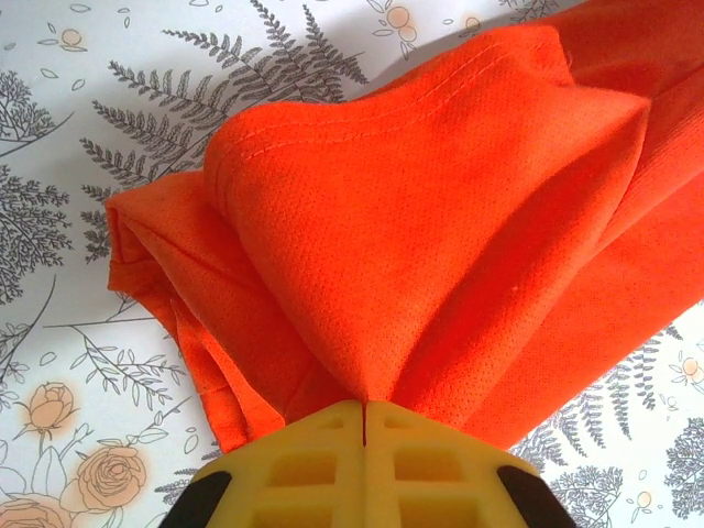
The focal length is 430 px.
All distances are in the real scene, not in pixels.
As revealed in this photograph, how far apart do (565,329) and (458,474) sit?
184mm

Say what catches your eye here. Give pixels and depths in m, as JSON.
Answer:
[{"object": "cloth", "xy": [440, 231], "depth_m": 0.119}]

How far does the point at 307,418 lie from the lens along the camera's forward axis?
0.269 ft

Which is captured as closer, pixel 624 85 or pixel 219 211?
pixel 219 211

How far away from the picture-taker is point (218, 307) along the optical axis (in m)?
0.12

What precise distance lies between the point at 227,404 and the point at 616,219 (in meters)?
0.17

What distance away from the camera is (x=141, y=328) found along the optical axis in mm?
189

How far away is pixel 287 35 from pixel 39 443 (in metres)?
0.21

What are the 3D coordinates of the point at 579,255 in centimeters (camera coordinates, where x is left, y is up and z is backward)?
(-6.2, 0.2, -11.9)

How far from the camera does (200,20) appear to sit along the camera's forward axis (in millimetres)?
202

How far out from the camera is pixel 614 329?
23.1cm

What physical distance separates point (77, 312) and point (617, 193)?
21.2 centimetres

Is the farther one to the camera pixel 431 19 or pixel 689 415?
pixel 689 415

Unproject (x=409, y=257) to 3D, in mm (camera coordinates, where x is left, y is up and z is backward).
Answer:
(-14, 2, -114)

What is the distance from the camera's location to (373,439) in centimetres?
7.3

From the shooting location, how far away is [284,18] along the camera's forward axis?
21.1cm

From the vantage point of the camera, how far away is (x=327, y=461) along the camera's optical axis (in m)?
0.07
